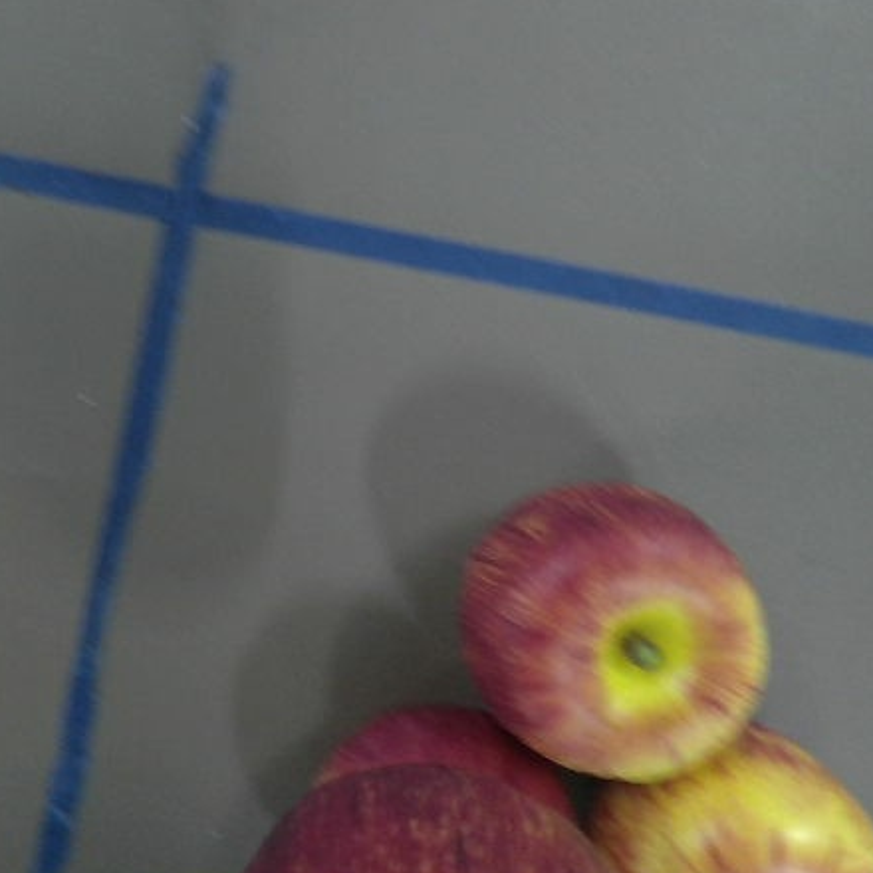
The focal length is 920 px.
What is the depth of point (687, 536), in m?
0.21
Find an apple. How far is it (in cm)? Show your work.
Pixel: (618, 641)
Edges: (542, 492), (681, 768)
Size in pixels = sqrt((681 - 542)**2 + (768 - 492)**2) = 309 px
Real size ~ 7.1 cm
Distance from the camera = focal length * real size / size in pixels = 920 * 7.1 / 309 = 21.1 cm
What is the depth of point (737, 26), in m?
0.26
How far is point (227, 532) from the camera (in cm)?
26.1
